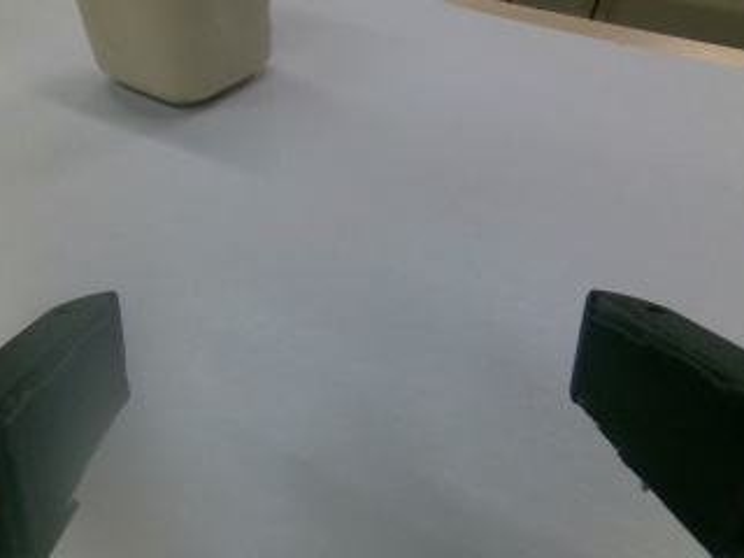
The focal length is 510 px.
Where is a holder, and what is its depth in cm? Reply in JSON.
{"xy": [175, 47], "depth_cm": 23.8}
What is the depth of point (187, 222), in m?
0.202
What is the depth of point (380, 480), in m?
0.131
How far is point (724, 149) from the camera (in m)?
0.243
